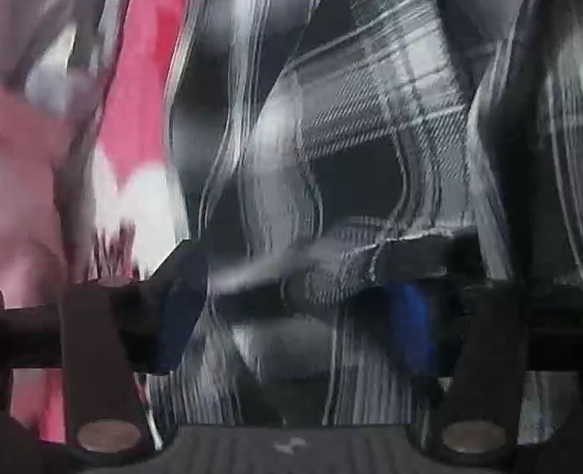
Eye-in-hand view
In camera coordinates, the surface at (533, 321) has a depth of 9cm.
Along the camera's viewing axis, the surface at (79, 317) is 9cm out.
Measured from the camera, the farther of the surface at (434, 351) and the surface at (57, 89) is the surface at (57, 89).
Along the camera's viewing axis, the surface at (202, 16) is 24cm out.
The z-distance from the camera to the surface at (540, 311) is 9cm.
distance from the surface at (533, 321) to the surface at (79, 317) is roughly 7cm
